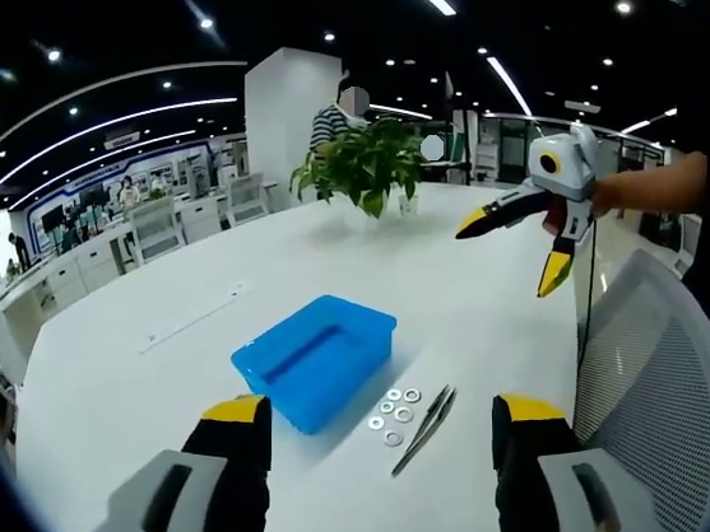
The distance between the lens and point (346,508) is 15.3 centimetres.
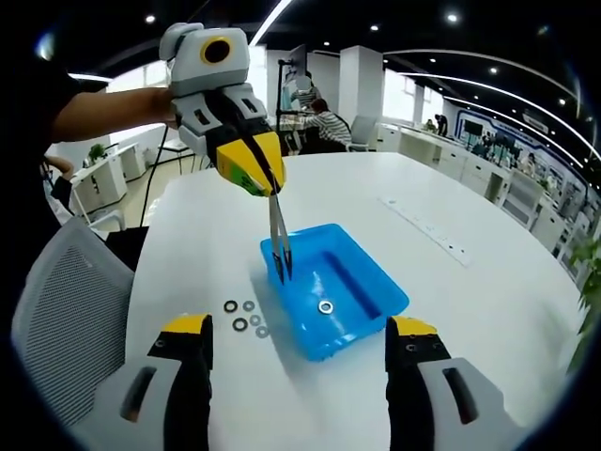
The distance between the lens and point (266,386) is 15.2 centimetres.
